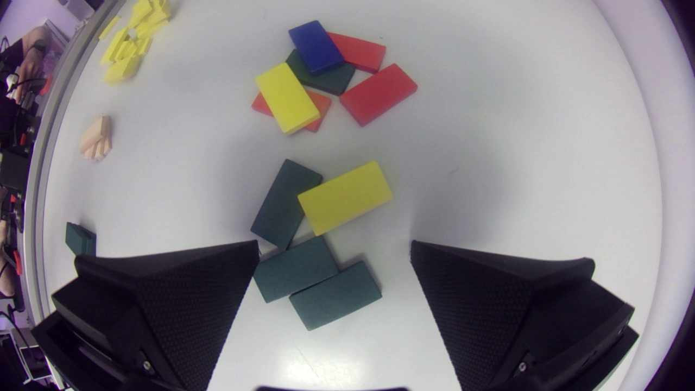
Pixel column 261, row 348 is 0 mm above the table.
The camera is 126 mm above the table.
